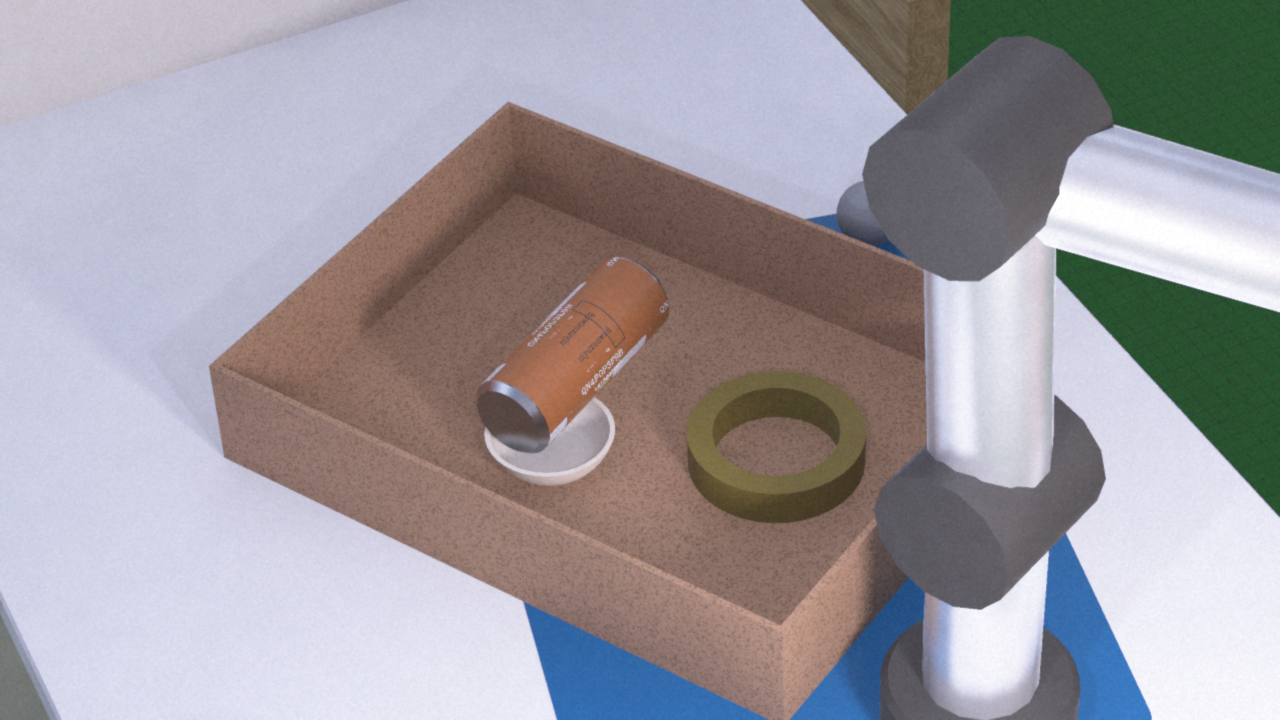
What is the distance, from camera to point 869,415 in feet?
6.291

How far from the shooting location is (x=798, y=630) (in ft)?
5.598

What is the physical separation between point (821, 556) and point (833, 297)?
204 mm

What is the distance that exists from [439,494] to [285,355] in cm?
17.6

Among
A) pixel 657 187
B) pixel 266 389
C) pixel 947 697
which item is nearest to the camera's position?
pixel 947 697

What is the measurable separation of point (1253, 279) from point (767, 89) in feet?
2.350

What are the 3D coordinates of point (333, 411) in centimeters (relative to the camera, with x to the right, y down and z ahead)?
(-18.8, 3.2, 193.7)

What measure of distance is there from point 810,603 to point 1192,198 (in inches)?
13.81

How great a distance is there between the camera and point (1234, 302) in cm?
328.0

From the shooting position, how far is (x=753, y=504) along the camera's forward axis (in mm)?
1845

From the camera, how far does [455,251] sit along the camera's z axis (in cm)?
204.6

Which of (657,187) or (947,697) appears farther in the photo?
(657,187)

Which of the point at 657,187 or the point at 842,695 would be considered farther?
the point at 657,187

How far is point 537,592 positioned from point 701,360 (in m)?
0.227

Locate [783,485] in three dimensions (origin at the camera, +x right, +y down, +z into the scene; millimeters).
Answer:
(83, 73, 1841)

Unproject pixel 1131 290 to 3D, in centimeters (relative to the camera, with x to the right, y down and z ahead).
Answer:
(51.3, -7.2, 330.0)

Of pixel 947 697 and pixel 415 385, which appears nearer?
pixel 947 697

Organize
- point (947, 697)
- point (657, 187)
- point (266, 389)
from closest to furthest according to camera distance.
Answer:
point (947, 697)
point (266, 389)
point (657, 187)

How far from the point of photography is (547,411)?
6.029 feet

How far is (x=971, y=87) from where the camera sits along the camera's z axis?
57.43 inches

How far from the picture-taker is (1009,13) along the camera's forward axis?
366.9 cm

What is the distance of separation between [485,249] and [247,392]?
24.8 centimetres

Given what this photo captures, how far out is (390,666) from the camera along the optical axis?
1.783 meters
